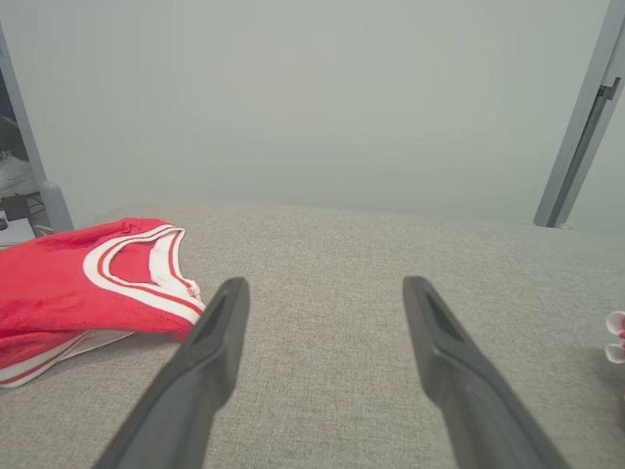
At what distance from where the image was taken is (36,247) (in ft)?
1.023

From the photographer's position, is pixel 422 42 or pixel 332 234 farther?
pixel 422 42

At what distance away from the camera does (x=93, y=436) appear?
0.198 m

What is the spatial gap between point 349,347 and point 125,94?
672 millimetres

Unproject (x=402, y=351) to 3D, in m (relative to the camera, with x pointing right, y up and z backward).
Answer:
(0.058, -0.075, -0.244)

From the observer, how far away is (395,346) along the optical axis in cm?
24.8

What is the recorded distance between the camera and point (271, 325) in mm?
266

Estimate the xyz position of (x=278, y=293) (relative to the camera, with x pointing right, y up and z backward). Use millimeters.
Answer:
(-25, -45, -298)

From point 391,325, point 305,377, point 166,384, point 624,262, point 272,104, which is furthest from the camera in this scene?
point 272,104

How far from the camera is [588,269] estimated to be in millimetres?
340

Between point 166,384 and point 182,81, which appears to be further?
point 182,81

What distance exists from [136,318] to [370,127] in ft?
1.801

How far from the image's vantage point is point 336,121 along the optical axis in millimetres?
692

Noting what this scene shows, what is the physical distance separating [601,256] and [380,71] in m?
0.437

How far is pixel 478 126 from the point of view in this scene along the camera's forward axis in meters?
0.662

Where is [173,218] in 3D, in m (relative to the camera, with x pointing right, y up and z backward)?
(-0.149, 0.016, -0.432)

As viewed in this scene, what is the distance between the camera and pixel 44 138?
78.3cm

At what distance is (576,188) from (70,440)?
0.816 meters

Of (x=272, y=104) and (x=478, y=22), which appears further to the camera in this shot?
(x=272, y=104)

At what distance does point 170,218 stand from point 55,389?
23.5 centimetres

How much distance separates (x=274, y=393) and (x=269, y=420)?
16 millimetres

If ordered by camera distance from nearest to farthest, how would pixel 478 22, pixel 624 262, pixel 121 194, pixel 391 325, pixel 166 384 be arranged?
pixel 166 384 → pixel 391 325 → pixel 624 262 → pixel 478 22 → pixel 121 194

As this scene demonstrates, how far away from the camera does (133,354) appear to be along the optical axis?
0.246 m
